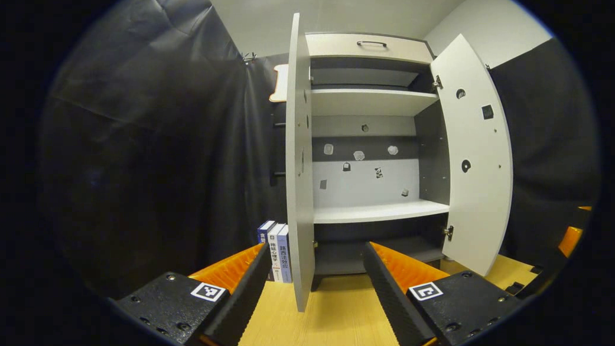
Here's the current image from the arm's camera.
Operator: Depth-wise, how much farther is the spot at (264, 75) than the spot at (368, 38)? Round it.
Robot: 0.23 metres
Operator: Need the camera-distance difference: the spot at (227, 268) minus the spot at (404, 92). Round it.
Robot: -0.13 metres
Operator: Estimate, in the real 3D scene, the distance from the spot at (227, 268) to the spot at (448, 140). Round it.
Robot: 0.31 metres
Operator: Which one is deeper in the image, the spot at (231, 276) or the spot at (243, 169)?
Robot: the spot at (243, 169)
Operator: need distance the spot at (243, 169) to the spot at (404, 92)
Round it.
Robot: 0.39 metres
